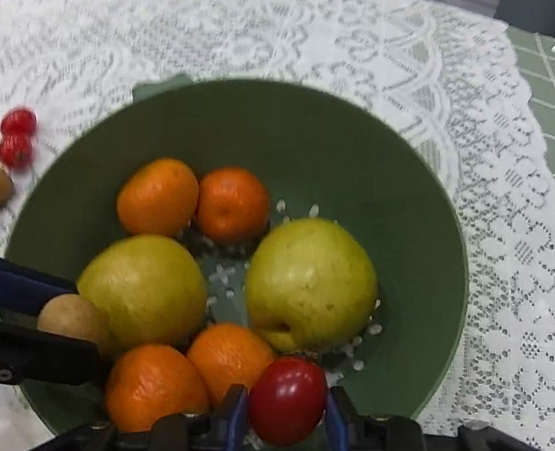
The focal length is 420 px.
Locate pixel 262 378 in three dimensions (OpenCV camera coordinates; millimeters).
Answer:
(-5, 51, 139)

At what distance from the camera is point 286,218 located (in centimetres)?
26.6

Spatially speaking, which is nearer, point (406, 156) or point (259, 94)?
point (406, 156)

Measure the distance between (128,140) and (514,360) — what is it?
0.252 m

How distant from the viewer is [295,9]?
16.49 inches

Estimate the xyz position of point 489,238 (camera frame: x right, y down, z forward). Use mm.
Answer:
(141, 5, 265)

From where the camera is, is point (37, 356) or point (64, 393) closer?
point (37, 356)

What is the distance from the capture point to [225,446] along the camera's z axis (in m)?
0.089

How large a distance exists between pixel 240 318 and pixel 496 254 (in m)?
0.169

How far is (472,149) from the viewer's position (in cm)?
30.9

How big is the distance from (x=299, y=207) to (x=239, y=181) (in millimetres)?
48

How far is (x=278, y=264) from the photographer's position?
19.0cm

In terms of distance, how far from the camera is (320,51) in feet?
1.223

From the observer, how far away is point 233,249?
258 millimetres

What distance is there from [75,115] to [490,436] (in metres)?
0.364

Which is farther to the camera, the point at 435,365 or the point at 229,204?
the point at 229,204

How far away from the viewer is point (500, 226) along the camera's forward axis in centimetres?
27.0
